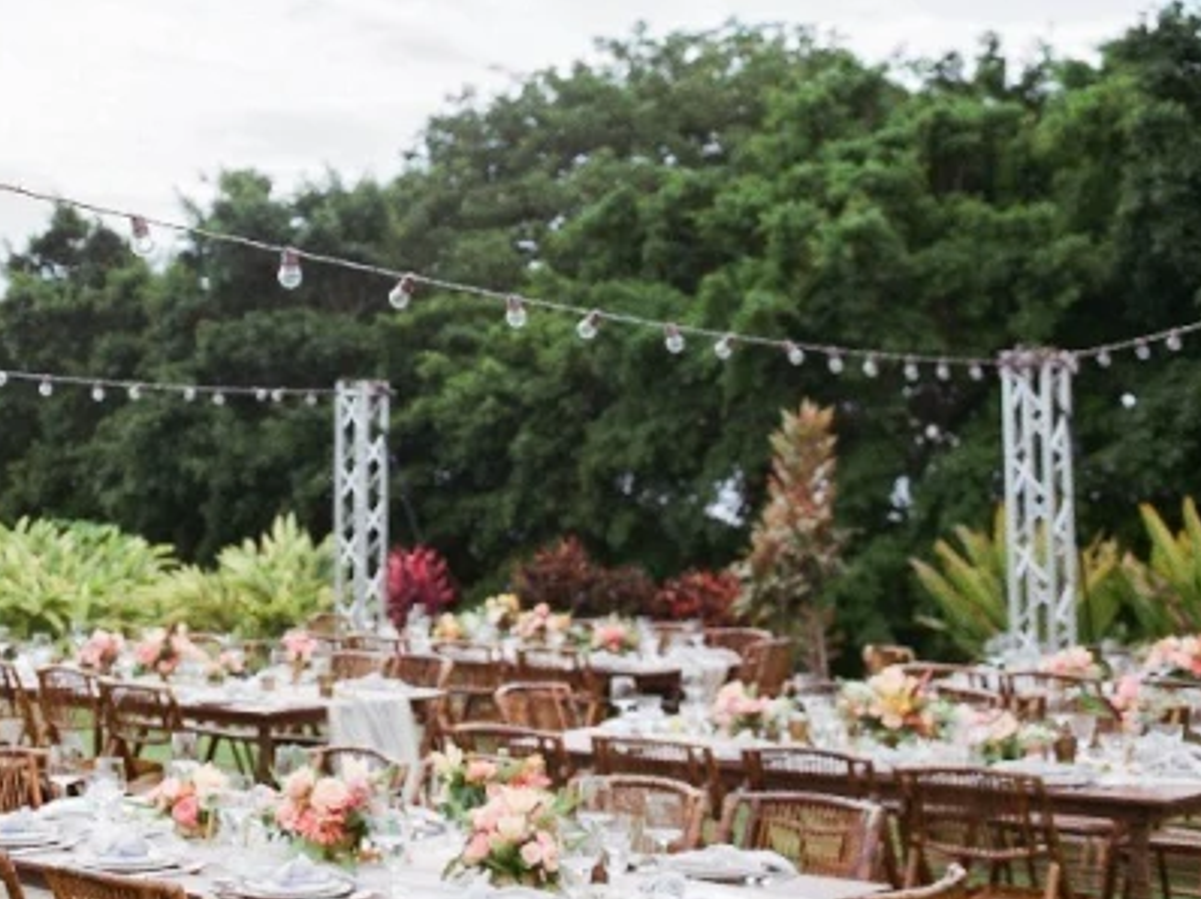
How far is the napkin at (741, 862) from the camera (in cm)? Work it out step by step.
Edge pixels: (668, 858), (794, 872)
True size ≈ 29.2 cm
Apparent size = √((794 − 668)² + (872 − 858)²) = 127 px
Focal length ≈ 2140 px
Distance from the camera = focal length × true size / apparent size = 2140 × 29.2 / 127 = 492.0 cm
